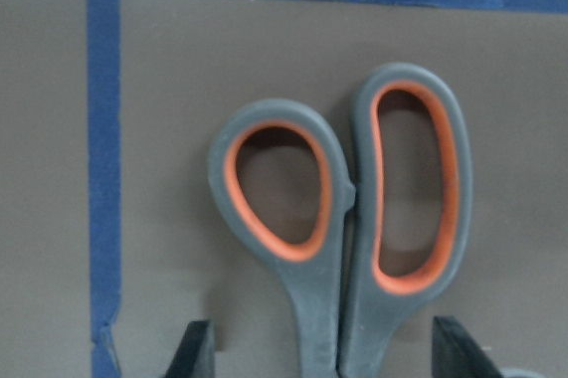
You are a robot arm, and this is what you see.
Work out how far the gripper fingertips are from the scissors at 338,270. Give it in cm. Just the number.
3.5
